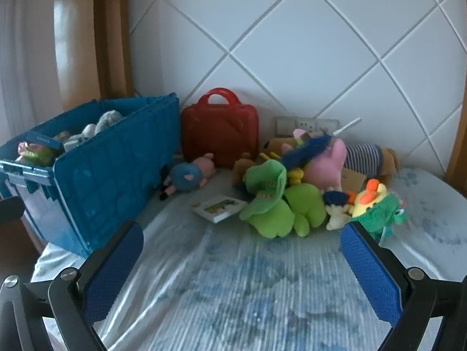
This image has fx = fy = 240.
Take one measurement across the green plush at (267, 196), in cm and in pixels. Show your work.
True size ≈ 21.8 cm
Edges: (243, 180), (311, 226)
Apparent size = √((311 − 243)² + (226 − 180)²) = 82 px
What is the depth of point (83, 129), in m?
0.771
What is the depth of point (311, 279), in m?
0.451
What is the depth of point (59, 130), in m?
0.655
